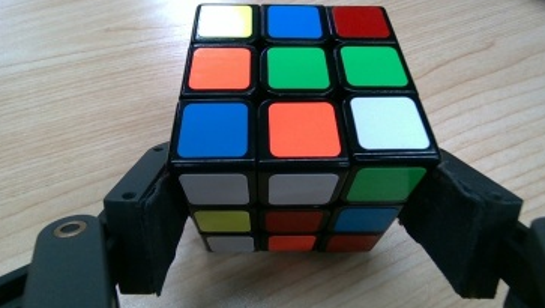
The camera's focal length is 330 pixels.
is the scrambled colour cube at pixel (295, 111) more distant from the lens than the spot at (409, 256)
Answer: no
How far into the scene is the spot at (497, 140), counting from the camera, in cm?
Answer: Approximately 14.2 centimetres.
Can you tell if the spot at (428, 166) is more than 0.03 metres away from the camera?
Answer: yes
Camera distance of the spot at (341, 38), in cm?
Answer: The spot at (341, 38) sits about 8.3 centimetres away.
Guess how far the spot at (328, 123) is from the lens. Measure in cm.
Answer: Maybe 7.0 centimetres.
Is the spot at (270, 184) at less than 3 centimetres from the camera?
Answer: no
